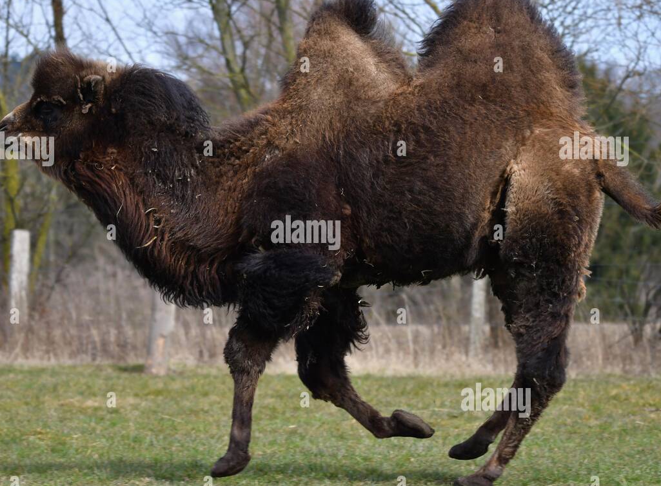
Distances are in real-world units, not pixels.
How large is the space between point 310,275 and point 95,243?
26.7 m

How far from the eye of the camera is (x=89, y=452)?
27.0ft

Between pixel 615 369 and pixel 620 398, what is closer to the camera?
pixel 620 398

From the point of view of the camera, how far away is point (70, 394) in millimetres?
12434

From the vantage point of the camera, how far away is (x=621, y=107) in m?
18.0

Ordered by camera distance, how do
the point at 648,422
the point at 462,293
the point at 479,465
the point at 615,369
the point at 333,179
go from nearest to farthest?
1. the point at 333,179
2. the point at 479,465
3. the point at 648,422
4. the point at 615,369
5. the point at 462,293

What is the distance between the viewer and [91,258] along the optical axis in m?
31.9

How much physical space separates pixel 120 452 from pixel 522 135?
14.0 ft

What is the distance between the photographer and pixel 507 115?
258 inches

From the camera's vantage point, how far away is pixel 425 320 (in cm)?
1752

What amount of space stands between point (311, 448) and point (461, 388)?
5021 mm

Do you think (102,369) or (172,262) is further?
(102,369)

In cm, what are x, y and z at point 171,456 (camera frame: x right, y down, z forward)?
(-129, 174, 806)

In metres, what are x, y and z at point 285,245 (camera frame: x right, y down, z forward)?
(-0.29, 0.01, 6.34)

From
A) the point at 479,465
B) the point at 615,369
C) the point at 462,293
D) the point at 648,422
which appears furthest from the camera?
the point at 462,293

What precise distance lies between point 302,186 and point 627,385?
8.13m

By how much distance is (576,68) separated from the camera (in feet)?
23.3

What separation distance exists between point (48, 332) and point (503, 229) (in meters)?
12.0

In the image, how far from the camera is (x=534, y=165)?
638cm

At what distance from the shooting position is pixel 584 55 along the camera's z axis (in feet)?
54.6

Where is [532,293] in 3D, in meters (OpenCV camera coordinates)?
(1.30, 0.33, 6.47)

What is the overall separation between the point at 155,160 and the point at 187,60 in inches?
477

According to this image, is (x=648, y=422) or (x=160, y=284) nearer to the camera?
(x=160, y=284)
